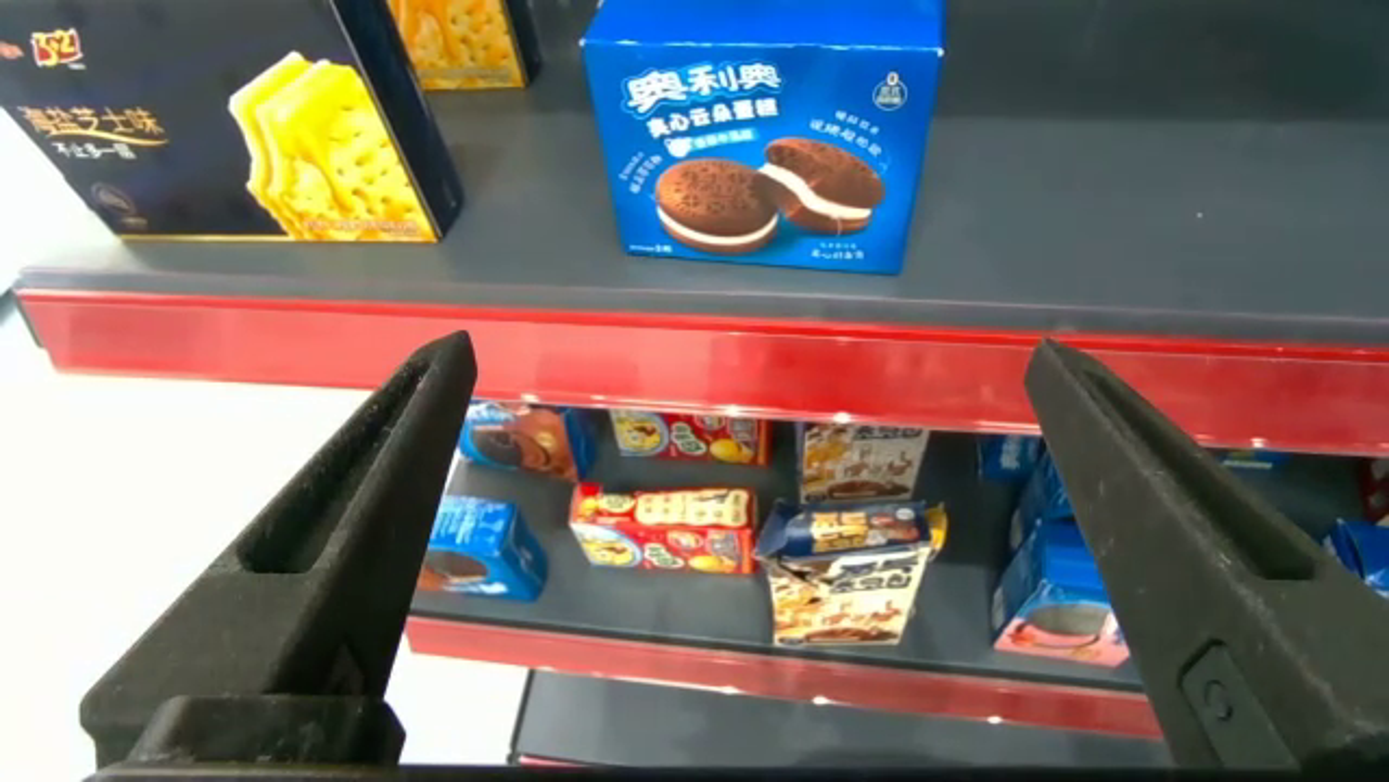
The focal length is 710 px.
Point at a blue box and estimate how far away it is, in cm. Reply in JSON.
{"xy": [725, 77], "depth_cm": 22.1}
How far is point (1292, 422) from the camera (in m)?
0.254
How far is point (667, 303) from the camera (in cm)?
27.3
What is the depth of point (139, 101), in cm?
26.4
